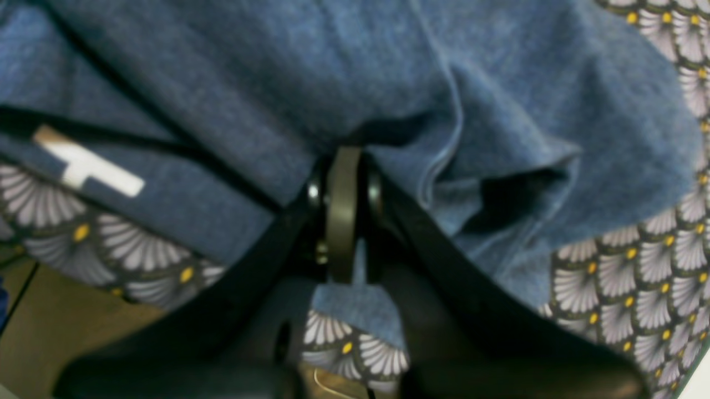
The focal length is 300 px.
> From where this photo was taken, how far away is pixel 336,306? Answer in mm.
130mm
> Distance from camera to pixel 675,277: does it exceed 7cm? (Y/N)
Y
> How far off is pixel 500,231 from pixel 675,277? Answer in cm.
13.9cm
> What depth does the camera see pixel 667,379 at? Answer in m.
0.181m
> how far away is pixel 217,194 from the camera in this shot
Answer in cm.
11.1cm
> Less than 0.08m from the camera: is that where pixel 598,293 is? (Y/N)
N
